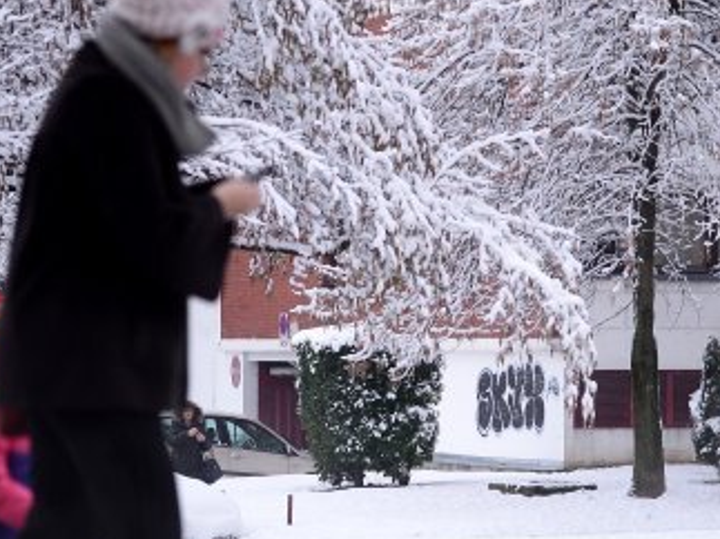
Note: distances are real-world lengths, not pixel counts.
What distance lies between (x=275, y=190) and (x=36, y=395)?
13295 mm

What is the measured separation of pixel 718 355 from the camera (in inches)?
1411

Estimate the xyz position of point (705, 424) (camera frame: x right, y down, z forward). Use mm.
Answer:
(5651, 2529, 35916)

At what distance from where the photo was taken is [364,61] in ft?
62.6

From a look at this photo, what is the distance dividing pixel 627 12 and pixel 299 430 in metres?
21.5

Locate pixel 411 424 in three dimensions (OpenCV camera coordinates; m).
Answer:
(0.82, 2.50, 35.82)

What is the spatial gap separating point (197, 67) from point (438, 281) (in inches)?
541

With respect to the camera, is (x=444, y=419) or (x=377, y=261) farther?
(x=444, y=419)

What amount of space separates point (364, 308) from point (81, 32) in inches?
155

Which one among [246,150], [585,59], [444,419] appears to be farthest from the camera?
[444,419]

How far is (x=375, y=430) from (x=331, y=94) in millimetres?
17607

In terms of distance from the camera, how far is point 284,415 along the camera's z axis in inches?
1998

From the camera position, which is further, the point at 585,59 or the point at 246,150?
the point at 585,59

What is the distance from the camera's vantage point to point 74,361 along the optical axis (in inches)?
200

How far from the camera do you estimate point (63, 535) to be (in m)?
5.33

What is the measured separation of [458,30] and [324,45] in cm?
1407

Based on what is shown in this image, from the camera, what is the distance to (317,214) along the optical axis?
18.7 meters

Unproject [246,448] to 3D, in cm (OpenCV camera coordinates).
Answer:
(-205, 325, 4022)

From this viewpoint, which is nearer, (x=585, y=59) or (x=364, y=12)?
(x=364, y=12)

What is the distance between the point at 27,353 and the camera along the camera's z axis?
5136 mm

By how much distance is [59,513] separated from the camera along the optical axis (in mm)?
5324

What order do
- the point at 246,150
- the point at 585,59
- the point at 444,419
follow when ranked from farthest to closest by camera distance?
1. the point at 444,419
2. the point at 585,59
3. the point at 246,150

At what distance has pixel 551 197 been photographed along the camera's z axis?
32.1 metres
